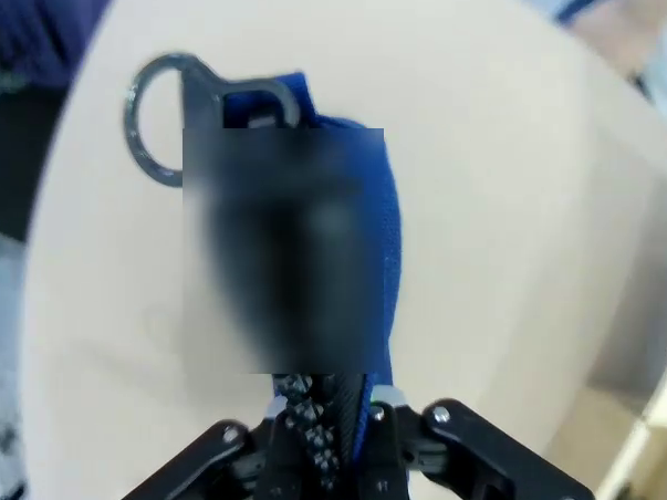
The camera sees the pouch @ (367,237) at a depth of 0.088 m.
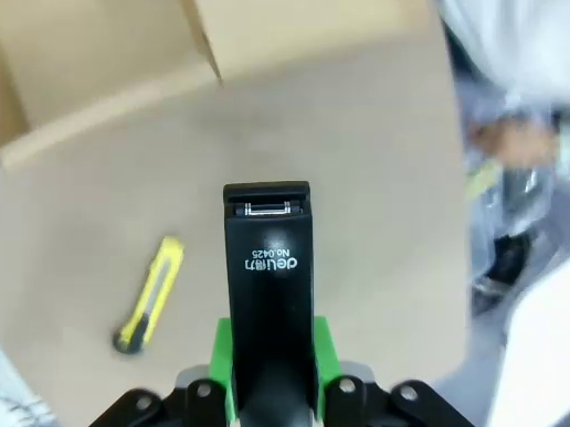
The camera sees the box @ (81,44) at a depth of 0.306 m.
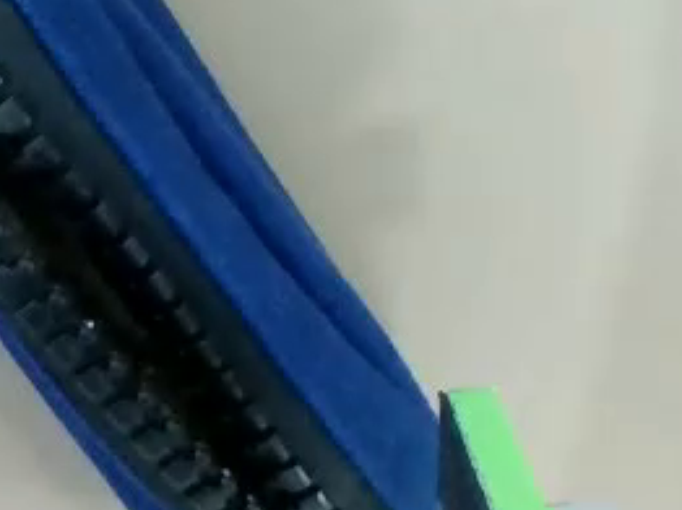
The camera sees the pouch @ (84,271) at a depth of 0.153 m.
